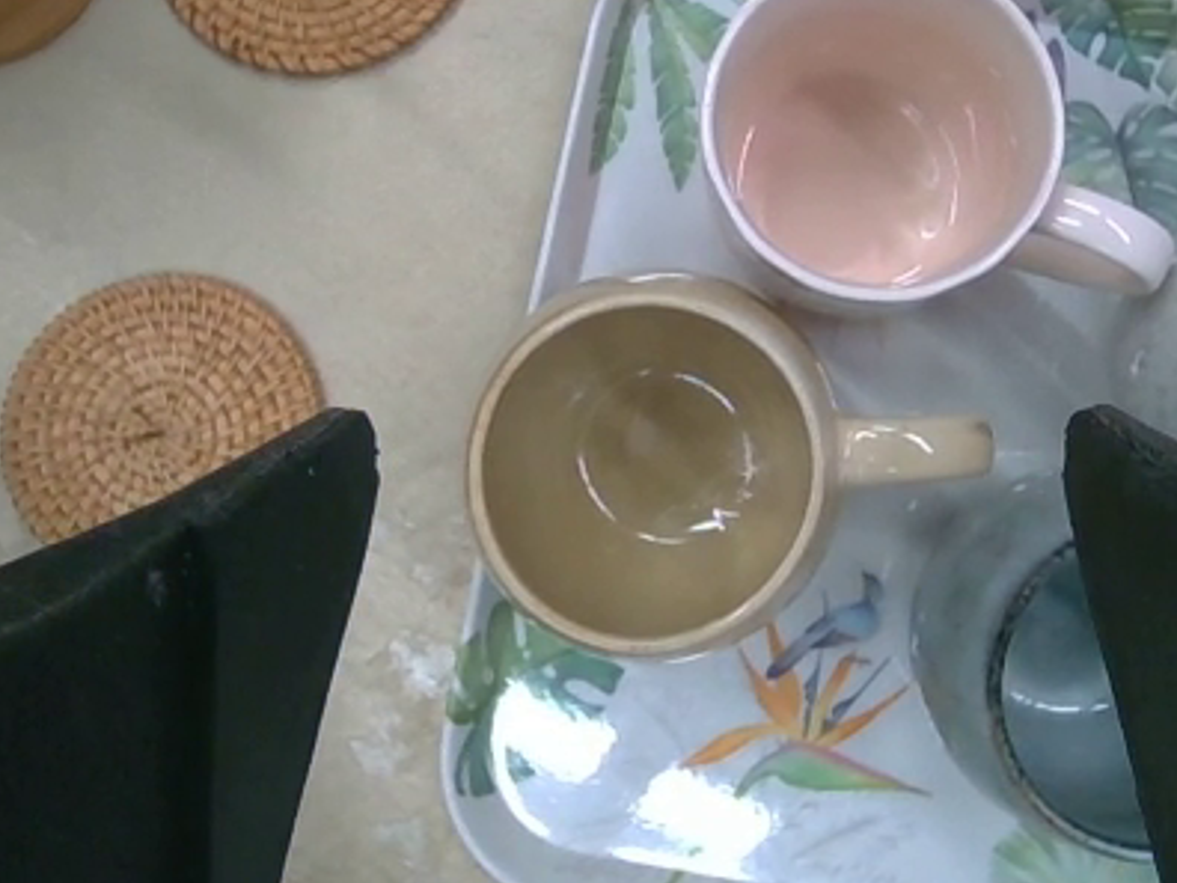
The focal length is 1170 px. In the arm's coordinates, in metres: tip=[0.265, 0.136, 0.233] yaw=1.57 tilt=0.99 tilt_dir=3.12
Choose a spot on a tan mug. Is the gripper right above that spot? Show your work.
Tan mug: pixel (664, 453)
Going straight down, the gripper lands at: (707, 420)
Error right in the picture: about -0.013 m
Error up in the picture: about -0.010 m
Picture right, in the arm's axes = (cos(yaw), sin(yaw)) = (cos(1.57), sin(1.57)) = (0.001, 1.000)
Picture up, in the arm's axes = (-sin(yaw), cos(yaw)) = (-1.000, 0.001)
Move = error right * picture right + error up * picture up = -0.013 * (0.001, 1.000) + (-0.010) * (-1.000, 0.001) = (0.010, -0.013) m
Goal = tip + move = (0.265, 0.136) + (0.010, -0.013) = (0.275, 0.123) m
Distance to move = sqrt(0.010^2 + (-0.013)^2) = 0.016 m
Lined up (within 0.02 m)? 0.016 < 0.02, so yes
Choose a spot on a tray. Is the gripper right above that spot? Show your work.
Tray: pixel (798, 816)
Going straight down, the gripper lands at: (707, 420)
Error right in the picture: about 0.027 m
Error up in the picture: about -0.121 m
Picture right, in the arm's axes = (cos(yaw), sin(yaw)) = (cos(1.57), sin(1.57)) = (0.001, 1.000)
Picture up, in the arm's axes = (-sin(yaw), cos(yaw)) = (-1.000, 0.001)
Move = error right * picture right + error up * picture up = 0.027 * (0.001, 1.000) + (-0.121) * (-1.000, 0.001) = (0.121, 0.027) m
Goal = tip + move = (0.265, 0.136) + (0.121, 0.027) = (0.386, 0.163) m
Distance to move = sqrt(0.121^2 + 0.027^2) = 0.124 m
Lined up (within 0.02 m)? 0.124 >= 0.02, so no
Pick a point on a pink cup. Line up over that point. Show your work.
Pink cup: pixel (881, 102)
Going straight down, the gripper lands at: (707, 420)
Error right in the picture: about 0.054 m
Error up in the picture: about 0.097 m
Picture right, in the arm's axes = (cos(yaw), sin(yaw)) = (cos(1.57), sin(1.57)) = (0.001, 1.000)
Picture up, in the arm's axes = (-sin(yaw), cos(yaw)) = (-1.000, 0.001)
Move = error right * picture right + error up * picture up = 0.054 * (0.001, 1.000) + 0.097 * (-1.000, 0.001) = (-0.097, 0.054) m
Goal = tip + move = (0.265, 0.136) + (-0.097, 0.054) = (0.168, 0.190) m
Distance to move = sqrt((-0.097)^2 + 0.054^2) = 0.111 m
Lined up to begin with (within 0.02 m)? 0.111 >= 0.02, so no
